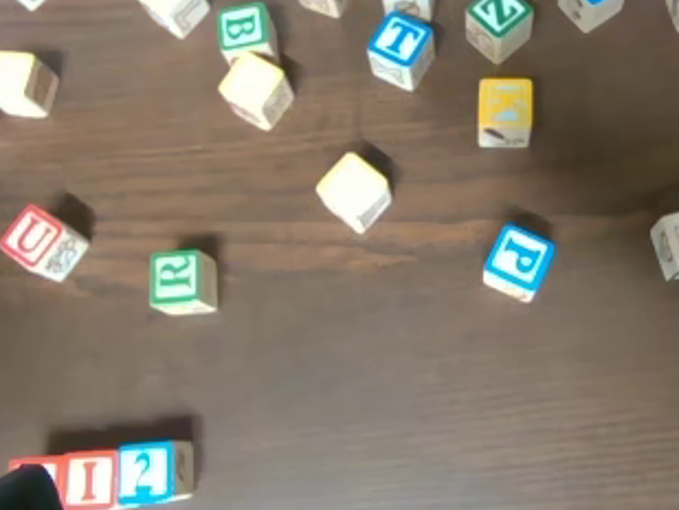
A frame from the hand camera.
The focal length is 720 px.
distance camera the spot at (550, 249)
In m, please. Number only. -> 0.374
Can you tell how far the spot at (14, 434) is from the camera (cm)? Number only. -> 43.3
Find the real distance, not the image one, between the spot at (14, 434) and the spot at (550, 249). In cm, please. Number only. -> 32.5
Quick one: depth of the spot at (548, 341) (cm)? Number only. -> 39.1
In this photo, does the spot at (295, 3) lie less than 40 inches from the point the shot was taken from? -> Yes.
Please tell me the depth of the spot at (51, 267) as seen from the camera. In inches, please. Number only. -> 17.2
